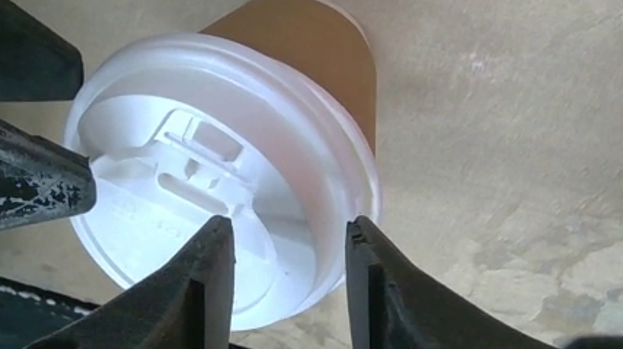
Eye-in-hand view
Question: Along the approach vector, what's the offset from the TCP to the white lid @ (220, 169), in centimeters?
Answer: About 1.1 centimetres

Question: need to line the fingers up with the white lid @ (220, 169), which way, left or right?
Answer: Left

